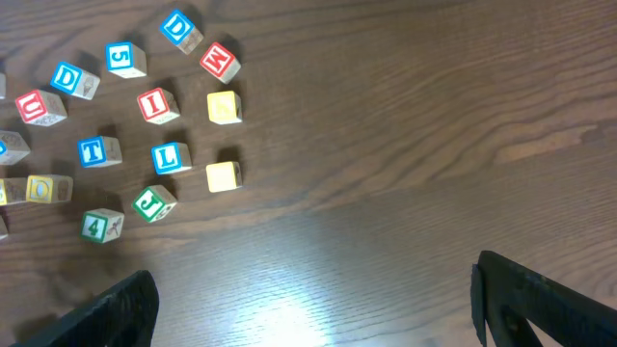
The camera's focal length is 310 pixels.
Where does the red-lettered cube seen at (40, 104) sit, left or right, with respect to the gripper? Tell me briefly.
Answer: Horizontally, the red-lettered cube seen at (40, 104) is offset from the gripper to the left.
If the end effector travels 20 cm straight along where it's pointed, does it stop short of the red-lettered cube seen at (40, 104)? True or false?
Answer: True
